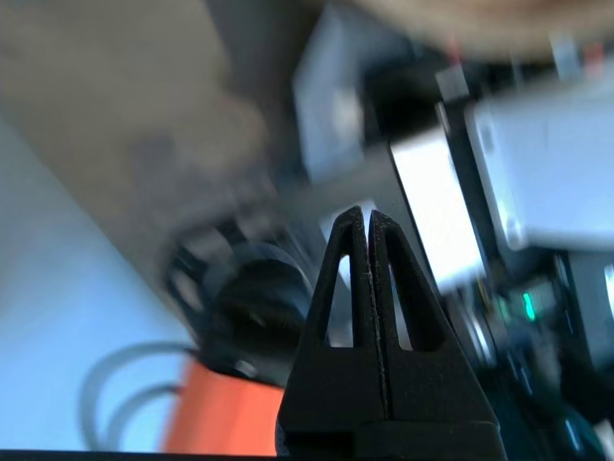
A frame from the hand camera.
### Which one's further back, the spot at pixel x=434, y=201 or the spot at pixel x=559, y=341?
The spot at pixel x=559, y=341.

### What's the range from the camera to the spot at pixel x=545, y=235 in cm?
35.3 cm.

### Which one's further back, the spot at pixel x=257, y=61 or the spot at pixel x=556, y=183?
The spot at pixel x=257, y=61.

